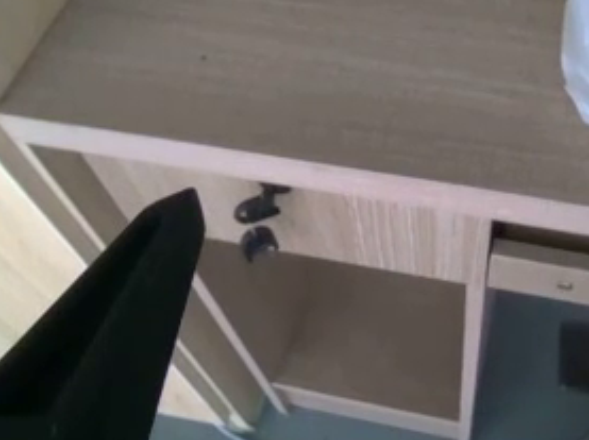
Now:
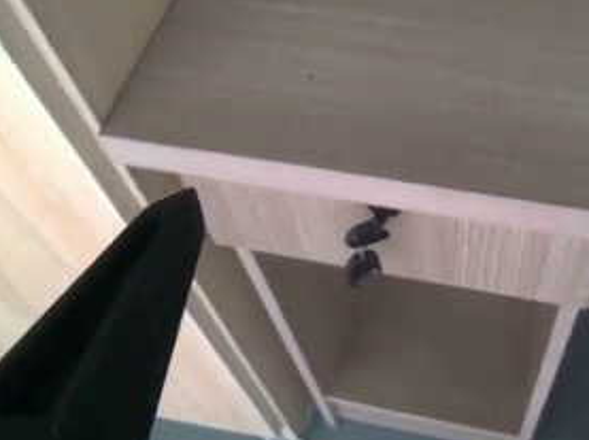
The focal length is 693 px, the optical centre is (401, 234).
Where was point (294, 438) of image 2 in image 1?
[244, 425]
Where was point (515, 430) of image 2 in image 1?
[455, 415]
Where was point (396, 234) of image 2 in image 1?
[289, 211]
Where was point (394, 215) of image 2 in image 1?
[285, 192]
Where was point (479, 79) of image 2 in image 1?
[363, 59]
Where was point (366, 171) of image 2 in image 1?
[252, 148]
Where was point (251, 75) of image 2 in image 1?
[146, 56]
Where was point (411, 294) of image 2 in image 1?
[360, 283]
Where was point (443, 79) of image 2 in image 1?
[328, 59]
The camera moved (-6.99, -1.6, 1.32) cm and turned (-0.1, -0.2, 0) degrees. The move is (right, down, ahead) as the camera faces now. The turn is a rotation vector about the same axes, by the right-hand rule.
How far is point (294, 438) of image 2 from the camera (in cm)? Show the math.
Same point in image 1: (244, 425)
Lens distortion: small
Without the rotation = (244, 425) rotated by (0.1, 0.2, 0) degrees = (247, 424)
Shift in x = 247 - 294 = -47 px
Pixels from centre = 247 - 401 = -154 px
Depth = (focal length * move right - pixels from centre * move ahead) / shift = (693 * (-6.99) - (-154) * 1.32) / (-47) = (-4844.07 - (-203.28)) / (-47) = -4640.79 / (-47) = 98.7 cm
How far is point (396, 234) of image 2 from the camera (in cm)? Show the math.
Same point in image 1: (289, 211)
Lens distortion: small
Without the rotation = (289, 211) rotated by (0.1, 0.2, 0) degrees = (291, 210)
Shift in x = 291 - 396 = -105 px
Pixels from centre = 291 - 401 = -110 px
Depth = (focal length * move right - pixels from centre * move ahead) / shift = (693 * (-6.99) - (-110) * 1.32) / (-105) = (-4844.07 - (-145.2)) / (-105) = -4698.87 / (-105) = 44.8 cm
